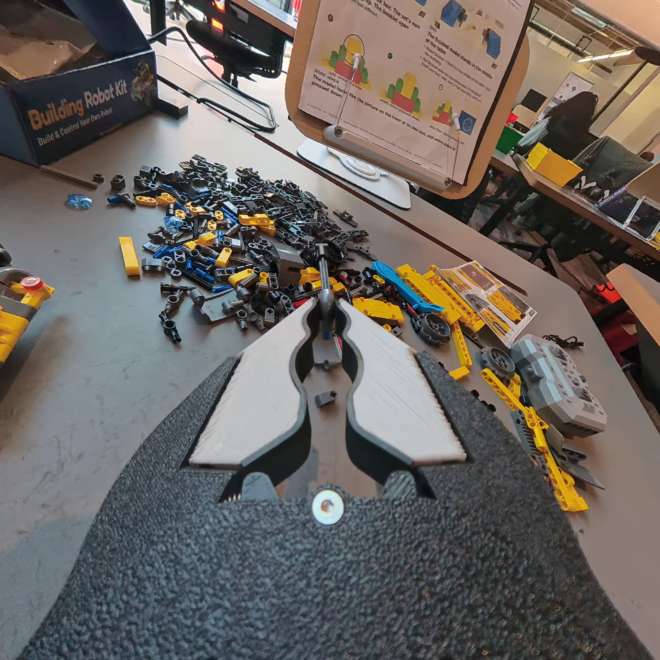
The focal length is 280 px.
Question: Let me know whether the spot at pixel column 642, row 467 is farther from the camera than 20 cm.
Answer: Yes

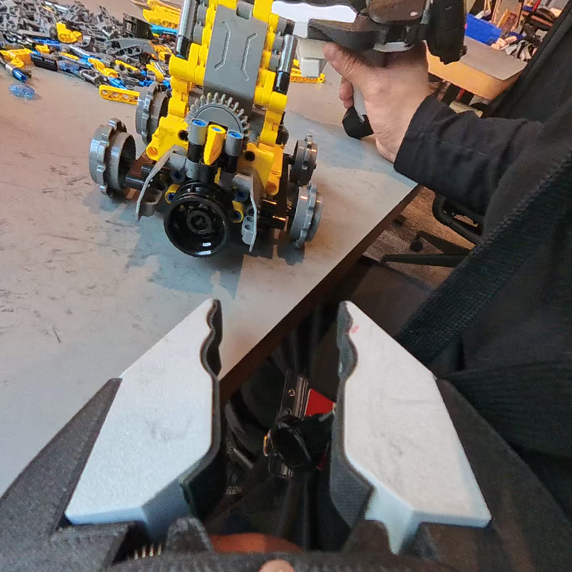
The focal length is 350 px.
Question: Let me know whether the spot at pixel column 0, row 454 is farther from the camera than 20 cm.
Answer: No

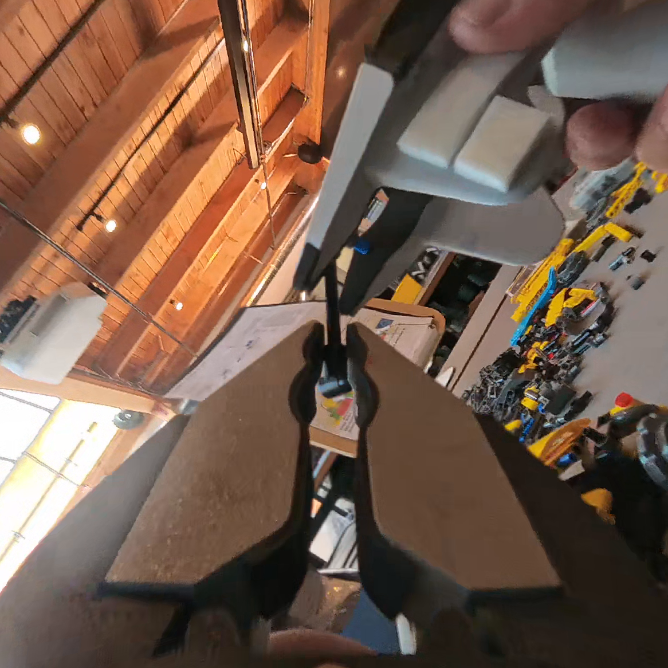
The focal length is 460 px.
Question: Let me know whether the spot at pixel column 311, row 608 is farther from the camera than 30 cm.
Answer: Yes

